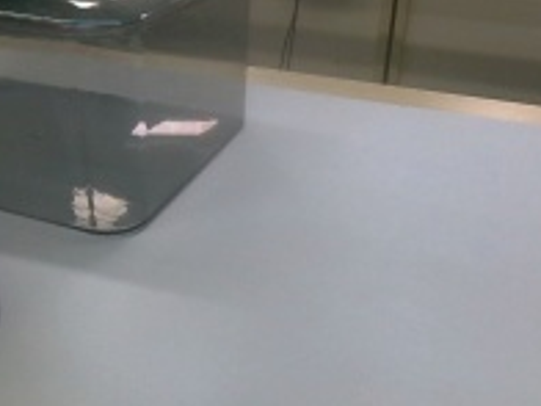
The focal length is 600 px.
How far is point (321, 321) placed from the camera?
0.23m

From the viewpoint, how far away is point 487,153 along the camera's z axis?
368 millimetres

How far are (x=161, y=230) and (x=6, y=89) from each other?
9.4 centimetres

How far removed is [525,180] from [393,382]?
0.588 ft

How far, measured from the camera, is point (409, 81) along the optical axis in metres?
1.57

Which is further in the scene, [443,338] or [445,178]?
[445,178]

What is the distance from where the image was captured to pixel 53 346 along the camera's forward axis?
21.6 cm

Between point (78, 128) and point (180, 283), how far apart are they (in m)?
0.08

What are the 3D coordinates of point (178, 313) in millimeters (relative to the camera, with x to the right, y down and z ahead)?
(-36, 43, 234)

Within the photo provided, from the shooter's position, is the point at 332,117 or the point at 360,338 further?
the point at 332,117

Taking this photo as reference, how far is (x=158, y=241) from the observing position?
0.28 meters

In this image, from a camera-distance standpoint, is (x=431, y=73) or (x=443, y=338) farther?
(x=431, y=73)

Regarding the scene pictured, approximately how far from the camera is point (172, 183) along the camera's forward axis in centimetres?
30.3

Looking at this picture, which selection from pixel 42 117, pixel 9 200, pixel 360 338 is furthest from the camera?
pixel 9 200

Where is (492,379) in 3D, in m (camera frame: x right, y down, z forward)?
(0.075, 0.060, 0.212)

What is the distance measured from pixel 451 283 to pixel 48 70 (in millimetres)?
189

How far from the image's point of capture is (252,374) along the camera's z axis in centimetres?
20.9

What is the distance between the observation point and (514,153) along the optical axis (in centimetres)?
36.9

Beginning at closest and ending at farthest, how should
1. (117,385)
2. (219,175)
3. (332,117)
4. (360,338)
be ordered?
(117,385) → (360,338) → (219,175) → (332,117)

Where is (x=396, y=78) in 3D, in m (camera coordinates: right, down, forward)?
(0.323, -0.323, 1.567)

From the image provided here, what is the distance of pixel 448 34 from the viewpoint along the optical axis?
4.854ft

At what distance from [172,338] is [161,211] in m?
0.09

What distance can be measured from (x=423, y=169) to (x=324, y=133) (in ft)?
0.23
